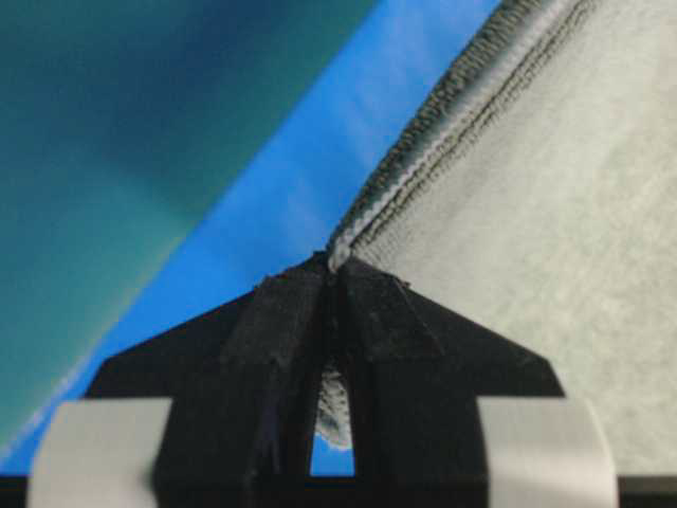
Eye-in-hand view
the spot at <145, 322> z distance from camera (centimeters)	46
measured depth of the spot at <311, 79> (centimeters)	46
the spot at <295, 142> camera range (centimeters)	47
